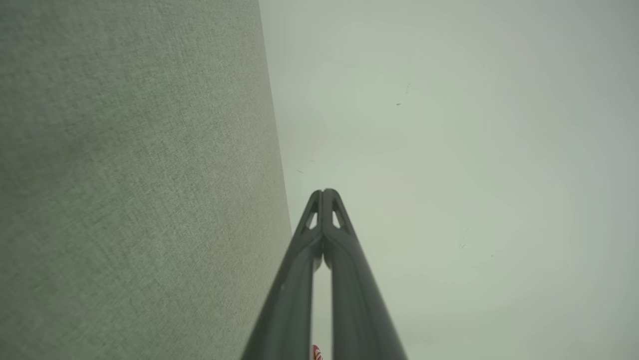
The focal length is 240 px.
Could you check if the spot at (157, 257) is closer to the camera than 4.9 inches? Format: JSON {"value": false}
Estimate how far from the lens the spot at (433, 27) is. In inches, please. Format: JSON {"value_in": 18.8}
What depth does the camera see the spot at (481, 196) at in inches? Format: JSON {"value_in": 23.4}
Camera distance of the spot at (217, 112) in inches? Format: JSON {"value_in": 9.4}
